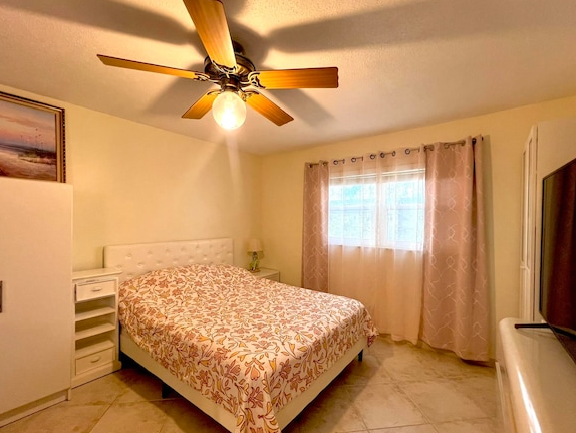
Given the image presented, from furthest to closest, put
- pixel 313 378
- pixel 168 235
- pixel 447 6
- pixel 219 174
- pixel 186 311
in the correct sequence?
pixel 219 174, pixel 168 235, pixel 186 311, pixel 313 378, pixel 447 6

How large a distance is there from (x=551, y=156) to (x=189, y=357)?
9.16 ft

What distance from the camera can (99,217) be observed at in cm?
250

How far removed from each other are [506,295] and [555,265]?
138cm

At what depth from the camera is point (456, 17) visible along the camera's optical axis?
1.26 m

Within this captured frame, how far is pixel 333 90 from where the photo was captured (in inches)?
78.9

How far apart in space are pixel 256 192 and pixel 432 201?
2565mm

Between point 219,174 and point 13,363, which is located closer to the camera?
point 13,363

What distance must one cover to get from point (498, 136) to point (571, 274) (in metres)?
1.81

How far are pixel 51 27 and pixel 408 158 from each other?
3030mm

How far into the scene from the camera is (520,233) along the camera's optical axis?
2.23 m

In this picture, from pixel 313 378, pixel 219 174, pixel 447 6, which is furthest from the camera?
pixel 219 174

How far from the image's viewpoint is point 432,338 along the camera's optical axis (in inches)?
100

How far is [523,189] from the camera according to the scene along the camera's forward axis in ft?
7.07

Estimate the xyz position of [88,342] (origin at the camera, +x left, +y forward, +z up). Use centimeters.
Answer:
(189, 234, -120)

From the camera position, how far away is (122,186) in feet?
8.78

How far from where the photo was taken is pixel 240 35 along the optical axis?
4.68 feet

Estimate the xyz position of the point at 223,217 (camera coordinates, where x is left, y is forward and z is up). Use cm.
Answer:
(94, 360, -2)

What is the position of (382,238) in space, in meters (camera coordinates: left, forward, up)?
(-1.15, 2.92, -0.27)

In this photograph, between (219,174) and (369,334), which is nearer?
(369,334)

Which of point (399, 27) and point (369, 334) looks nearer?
point (399, 27)

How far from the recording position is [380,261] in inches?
116

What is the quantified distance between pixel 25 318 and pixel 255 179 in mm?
2971
